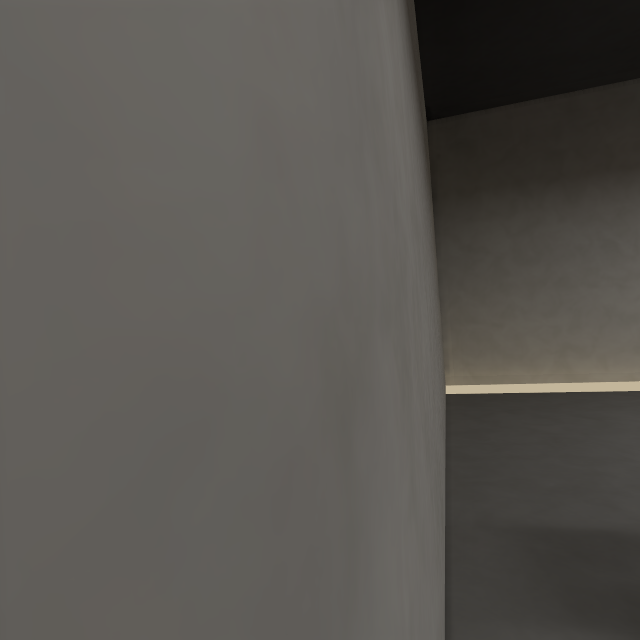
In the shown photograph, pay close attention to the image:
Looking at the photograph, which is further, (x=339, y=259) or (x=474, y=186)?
(x=474, y=186)

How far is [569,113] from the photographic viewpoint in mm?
7118

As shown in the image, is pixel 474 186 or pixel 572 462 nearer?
pixel 572 462

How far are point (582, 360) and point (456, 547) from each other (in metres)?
5.969

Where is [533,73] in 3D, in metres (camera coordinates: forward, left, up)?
(6.438, -3.319, 3.831)

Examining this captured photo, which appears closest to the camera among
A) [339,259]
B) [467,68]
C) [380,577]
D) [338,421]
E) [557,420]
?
[338,421]

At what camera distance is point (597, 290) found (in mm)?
7072

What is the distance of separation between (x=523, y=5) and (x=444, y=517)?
226.25 inches

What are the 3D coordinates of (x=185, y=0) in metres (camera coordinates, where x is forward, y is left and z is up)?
(0.196, 0.064, 0.151)

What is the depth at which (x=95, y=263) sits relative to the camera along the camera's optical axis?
0.135m

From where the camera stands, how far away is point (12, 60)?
113 millimetres

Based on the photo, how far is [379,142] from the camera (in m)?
0.857

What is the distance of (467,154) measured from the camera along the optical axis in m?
7.613

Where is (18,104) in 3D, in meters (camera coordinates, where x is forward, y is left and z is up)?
(0.113, 0.083, 0.059)

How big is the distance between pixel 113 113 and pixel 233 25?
0.462ft

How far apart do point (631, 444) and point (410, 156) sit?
154.93 inches

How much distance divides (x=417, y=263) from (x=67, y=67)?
179.8 cm

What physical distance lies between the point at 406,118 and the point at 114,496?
1967 millimetres

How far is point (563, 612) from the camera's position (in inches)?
76.74

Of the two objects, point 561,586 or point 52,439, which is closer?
point 52,439

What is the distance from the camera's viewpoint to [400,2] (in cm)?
199.0

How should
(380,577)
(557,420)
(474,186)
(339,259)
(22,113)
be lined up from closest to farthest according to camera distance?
(22,113)
(339,259)
(380,577)
(557,420)
(474,186)

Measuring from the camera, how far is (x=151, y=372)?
0.513 ft
